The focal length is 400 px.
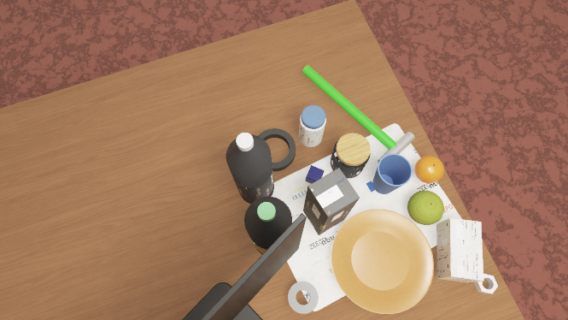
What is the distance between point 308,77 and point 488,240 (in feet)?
3.637

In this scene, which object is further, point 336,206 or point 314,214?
point 314,214

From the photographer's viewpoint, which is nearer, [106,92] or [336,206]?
[336,206]

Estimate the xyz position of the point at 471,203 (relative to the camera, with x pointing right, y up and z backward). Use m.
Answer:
(0.790, -0.181, -1.726)

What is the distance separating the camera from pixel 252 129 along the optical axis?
1055 mm

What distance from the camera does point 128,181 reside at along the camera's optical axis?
3.312ft

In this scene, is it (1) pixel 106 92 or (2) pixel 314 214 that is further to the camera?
(1) pixel 106 92

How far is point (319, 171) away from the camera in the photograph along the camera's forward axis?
3.214 feet

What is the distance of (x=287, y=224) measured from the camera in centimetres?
72.5

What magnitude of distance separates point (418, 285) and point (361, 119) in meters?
0.414

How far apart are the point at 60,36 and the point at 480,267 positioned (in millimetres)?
2113

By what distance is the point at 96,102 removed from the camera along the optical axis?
1084mm

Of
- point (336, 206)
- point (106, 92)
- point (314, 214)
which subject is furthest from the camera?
point (106, 92)

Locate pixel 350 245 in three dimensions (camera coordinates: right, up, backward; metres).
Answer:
(0.155, -0.198, -0.949)

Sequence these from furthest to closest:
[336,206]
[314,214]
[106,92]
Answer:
[106,92] → [314,214] → [336,206]

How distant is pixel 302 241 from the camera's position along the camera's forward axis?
0.959 m

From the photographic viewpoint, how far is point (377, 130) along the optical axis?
1.024 meters

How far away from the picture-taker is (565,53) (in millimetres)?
1965

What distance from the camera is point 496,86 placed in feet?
6.257

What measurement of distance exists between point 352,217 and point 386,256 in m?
0.116

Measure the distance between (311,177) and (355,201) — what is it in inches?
8.33

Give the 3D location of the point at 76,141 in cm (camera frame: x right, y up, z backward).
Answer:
(-54.5, 4.8, -104.6)

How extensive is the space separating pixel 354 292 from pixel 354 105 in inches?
18.04
